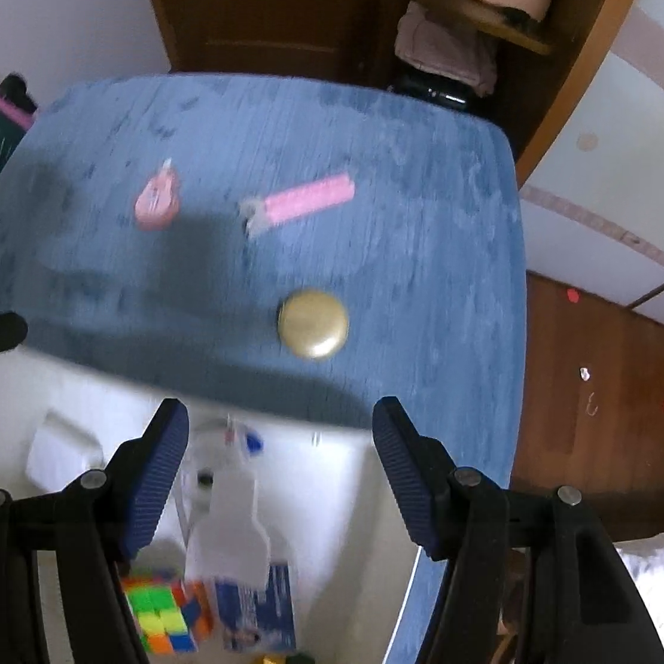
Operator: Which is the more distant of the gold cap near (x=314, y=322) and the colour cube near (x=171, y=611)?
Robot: The gold cap
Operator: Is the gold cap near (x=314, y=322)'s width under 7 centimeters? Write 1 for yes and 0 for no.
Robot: 1
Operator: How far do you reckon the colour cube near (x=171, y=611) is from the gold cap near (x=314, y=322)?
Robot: 23.5 centimeters
